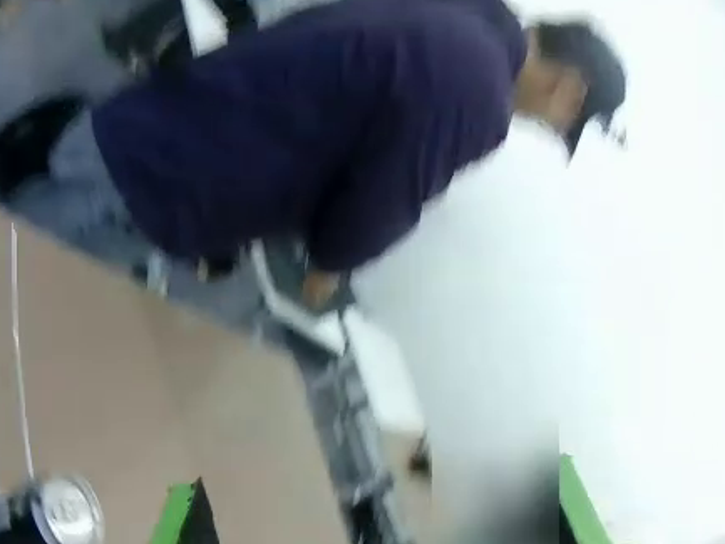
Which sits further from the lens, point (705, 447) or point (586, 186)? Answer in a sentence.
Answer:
It would be point (586, 186).
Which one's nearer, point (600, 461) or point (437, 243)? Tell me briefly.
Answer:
point (600, 461)
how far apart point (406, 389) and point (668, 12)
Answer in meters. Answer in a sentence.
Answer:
It's about 3.18 metres.
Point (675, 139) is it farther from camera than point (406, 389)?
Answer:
yes
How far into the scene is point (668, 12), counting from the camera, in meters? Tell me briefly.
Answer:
About 3.65 metres from the camera.
